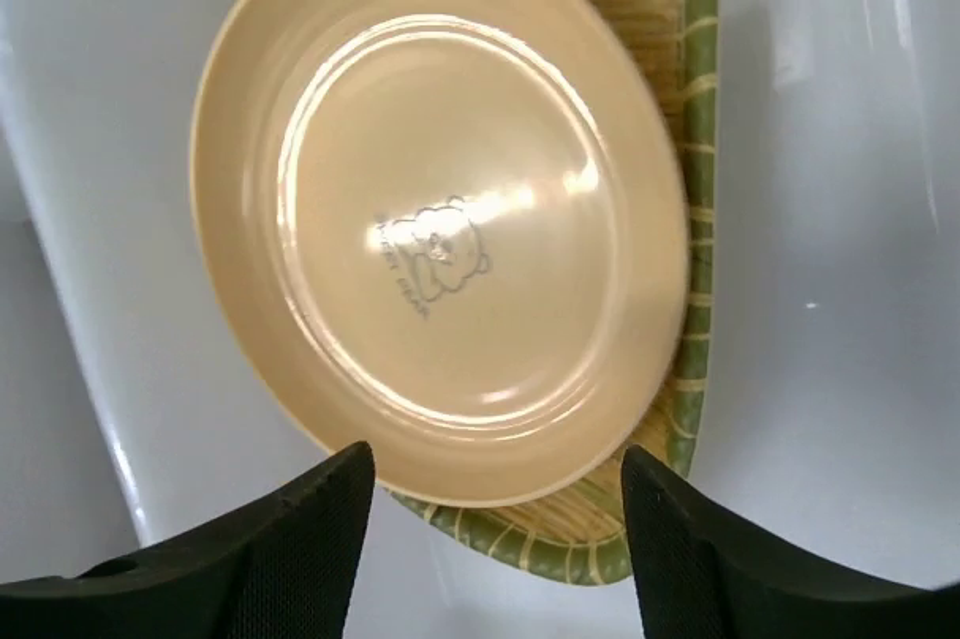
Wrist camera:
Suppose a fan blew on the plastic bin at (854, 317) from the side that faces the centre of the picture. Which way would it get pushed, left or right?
right
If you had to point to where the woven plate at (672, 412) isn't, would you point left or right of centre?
left
